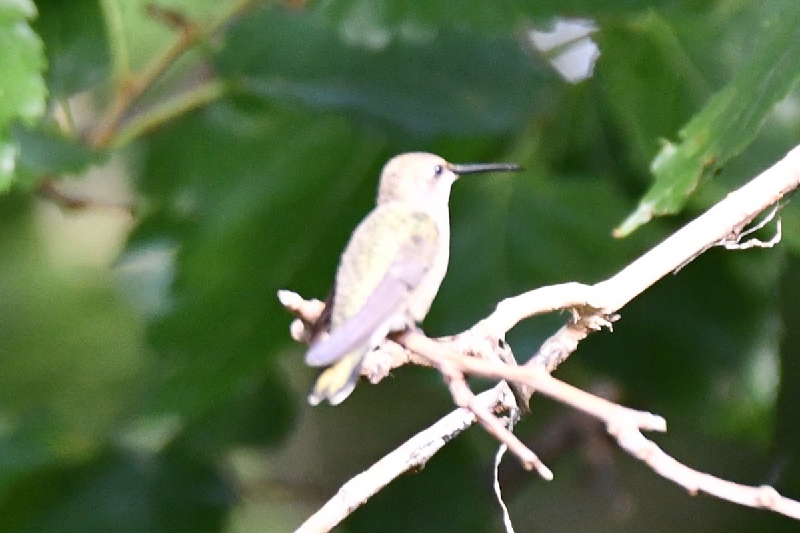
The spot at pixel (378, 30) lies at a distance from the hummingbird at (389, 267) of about 7.6 inches.
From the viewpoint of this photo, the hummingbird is 15.4 inches away.
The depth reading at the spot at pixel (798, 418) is 22.0 inches.
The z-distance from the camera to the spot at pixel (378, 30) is 22.0 inches.
